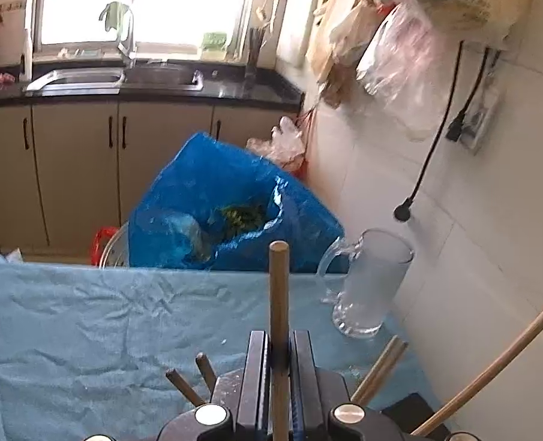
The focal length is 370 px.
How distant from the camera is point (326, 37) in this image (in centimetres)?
95.4

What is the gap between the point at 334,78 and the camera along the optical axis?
0.979m

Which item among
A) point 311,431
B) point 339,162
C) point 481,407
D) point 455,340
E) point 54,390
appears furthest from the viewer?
point 339,162

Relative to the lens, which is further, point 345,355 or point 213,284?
point 213,284

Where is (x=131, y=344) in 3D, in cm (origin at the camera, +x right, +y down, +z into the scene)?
(-18.6, 16.1, 44.1)

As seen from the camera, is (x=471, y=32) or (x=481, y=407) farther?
(x=481, y=407)

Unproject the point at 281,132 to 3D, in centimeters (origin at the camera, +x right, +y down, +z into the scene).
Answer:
(3.2, -30.0, 123.6)

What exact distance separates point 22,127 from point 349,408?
5.149ft

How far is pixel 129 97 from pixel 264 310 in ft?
3.523

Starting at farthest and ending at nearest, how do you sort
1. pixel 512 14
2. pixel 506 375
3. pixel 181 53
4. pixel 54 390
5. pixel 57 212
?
pixel 181 53 > pixel 57 212 > pixel 506 375 > pixel 512 14 > pixel 54 390

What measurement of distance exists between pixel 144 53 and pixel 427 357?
1.811 m

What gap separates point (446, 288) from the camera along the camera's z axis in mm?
610

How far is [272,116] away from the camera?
1433mm

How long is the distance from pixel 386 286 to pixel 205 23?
1.749 metres

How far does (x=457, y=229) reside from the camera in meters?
0.592

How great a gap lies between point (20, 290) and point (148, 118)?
3.269 feet

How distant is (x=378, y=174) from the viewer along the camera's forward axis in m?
0.861

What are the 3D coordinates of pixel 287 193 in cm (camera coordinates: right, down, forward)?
(3.4, -5.8, 77.7)

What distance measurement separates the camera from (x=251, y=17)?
165.4 cm

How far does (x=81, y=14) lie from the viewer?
5.074 feet

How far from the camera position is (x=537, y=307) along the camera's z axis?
409 mm

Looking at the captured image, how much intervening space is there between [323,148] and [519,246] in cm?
81.5

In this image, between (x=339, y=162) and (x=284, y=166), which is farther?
(x=284, y=166)
